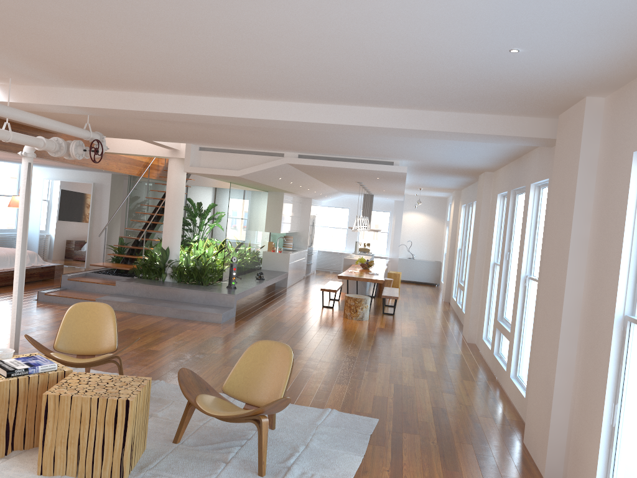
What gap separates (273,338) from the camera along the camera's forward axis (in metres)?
7.79

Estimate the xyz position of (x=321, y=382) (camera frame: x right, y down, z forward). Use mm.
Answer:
(37, 1540, 5924)

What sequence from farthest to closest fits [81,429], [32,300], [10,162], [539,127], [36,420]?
[10,162] → [32,300] → [539,127] → [36,420] → [81,429]

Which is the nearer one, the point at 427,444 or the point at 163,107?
the point at 427,444

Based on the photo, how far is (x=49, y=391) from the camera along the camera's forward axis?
3.47m

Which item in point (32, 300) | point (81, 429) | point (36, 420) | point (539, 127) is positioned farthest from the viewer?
point (32, 300)

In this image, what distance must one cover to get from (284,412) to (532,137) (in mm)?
3258

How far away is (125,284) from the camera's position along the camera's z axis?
9.30 metres

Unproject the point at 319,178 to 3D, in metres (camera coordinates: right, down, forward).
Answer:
(0.02, -1.21, 11.08)

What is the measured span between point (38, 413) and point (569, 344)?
12.4ft

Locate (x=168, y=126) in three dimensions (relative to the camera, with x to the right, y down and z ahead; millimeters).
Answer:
(-1863, -1393, 6842)

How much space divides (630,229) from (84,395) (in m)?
3.52

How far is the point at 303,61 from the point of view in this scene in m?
3.72

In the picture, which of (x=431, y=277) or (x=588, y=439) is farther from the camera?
(x=431, y=277)

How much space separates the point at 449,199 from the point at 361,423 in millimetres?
12327

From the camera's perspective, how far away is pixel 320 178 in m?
10.9

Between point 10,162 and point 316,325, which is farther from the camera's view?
point 10,162

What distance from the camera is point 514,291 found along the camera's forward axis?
665 centimetres

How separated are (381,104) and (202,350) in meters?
3.75

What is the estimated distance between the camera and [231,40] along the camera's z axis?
3.41 m

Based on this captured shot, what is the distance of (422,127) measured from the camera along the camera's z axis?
16.2 feet

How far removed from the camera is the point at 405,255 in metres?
17.4

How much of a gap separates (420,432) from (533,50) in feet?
10.5
